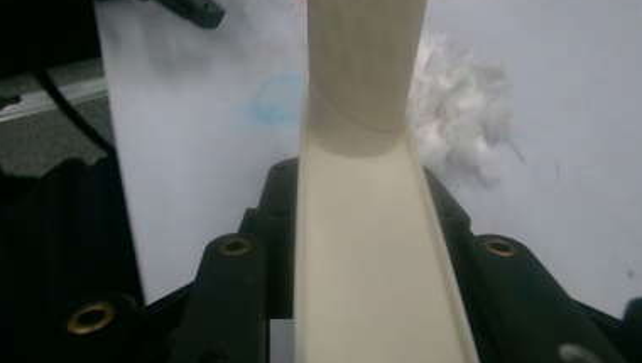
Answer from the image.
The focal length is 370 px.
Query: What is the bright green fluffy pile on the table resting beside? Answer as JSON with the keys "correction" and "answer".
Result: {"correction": "The fluffy pile is white, not bright green.", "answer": "In the image it appears beside the cream-colored object, to its right."}
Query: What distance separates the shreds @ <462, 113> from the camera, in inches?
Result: about 8.8 inches
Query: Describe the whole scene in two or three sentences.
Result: A black gripper with brass-colored ringed holes holds a smooth cream-colored piece over a pale tabletop. A fluffy white heap lies on the table behind it, and there is a faint blue mark on the surface. To the left, beyond the table edge, are dark shapes, a cable and a grey floor.
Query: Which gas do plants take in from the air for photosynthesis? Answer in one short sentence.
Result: Plants take in carbon dioxide for photosynthesis.
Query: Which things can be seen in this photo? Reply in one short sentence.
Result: A cream-colored object held between black gripper parts, a pile of white fluffy material, a pale tabletop, a dark cable and some black items at the edges.
